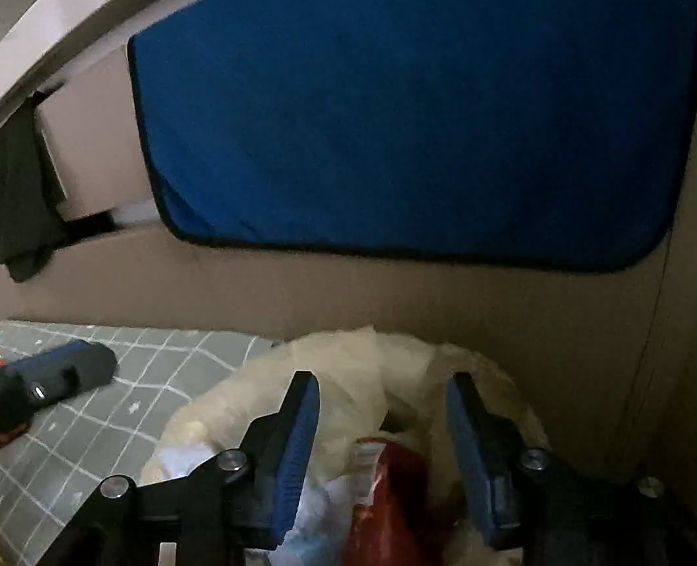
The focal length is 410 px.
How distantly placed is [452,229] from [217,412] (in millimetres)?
190

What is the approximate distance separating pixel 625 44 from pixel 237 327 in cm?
35.9

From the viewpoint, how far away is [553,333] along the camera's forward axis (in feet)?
0.869

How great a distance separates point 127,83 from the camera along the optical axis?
244 millimetres

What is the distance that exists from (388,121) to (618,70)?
0.133m

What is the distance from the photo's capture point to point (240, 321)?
0.348 metres

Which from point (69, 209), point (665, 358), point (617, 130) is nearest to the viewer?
point (617, 130)

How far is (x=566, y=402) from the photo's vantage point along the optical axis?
297 millimetres

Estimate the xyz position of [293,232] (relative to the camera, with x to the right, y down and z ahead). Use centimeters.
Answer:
(-3.8, -3.4, 27.2)

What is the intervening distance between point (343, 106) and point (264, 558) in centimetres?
26.4

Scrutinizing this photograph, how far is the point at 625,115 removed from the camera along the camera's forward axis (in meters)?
0.166

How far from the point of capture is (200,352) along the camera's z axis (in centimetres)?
33.7

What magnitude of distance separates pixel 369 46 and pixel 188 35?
12.0 cm

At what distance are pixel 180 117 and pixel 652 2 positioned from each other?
296 millimetres

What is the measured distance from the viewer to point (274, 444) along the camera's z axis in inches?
3.33

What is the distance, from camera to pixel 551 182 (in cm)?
20.2

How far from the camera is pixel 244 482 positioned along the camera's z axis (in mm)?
74

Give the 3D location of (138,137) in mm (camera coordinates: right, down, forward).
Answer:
(-166, -111, 270)

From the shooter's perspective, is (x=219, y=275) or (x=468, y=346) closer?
(x=468, y=346)

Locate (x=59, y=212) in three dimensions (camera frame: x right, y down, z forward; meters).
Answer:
(-0.306, -0.072, 0.339)

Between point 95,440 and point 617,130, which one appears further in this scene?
point 95,440

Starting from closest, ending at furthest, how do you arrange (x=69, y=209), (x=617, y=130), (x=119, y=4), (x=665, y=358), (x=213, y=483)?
(x=213, y=483)
(x=617, y=130)
(x=119, y=4)
(x=665, y=358)
(x=69, y=209)
